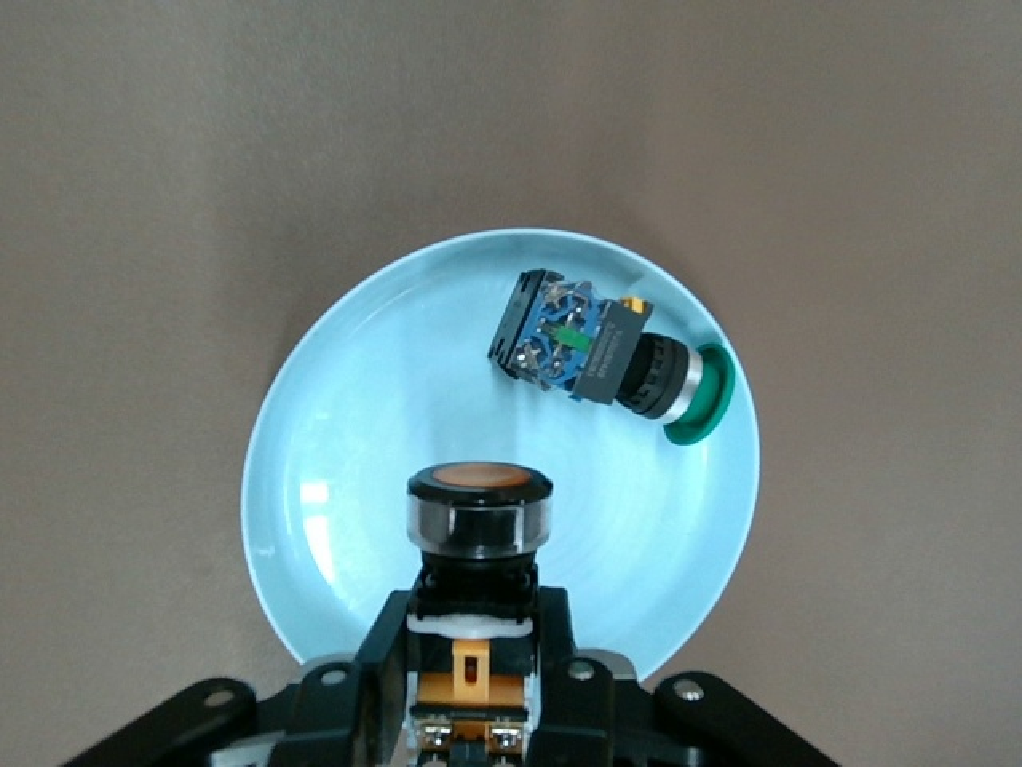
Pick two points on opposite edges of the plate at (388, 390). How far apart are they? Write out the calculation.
Actual size ~ 17.8 cm
Opposite edges: (252, 437), (757, 460)
Size in pixels = sqrt((757 - 252)**2 + (460 - 437)**2) = 506 px
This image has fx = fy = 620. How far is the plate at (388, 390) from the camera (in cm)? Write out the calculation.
Depth = focal length * actual size / size in pixels = 620 * 17.8 / 506 = 21.8 cm
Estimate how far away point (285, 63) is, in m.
0.18
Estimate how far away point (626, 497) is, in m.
0.24
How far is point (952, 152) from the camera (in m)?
0.25
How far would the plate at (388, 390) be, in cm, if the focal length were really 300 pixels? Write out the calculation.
Depth = focal length * actual size / size in pixels = 300 * 17.8 / 506 = 10.6 cm
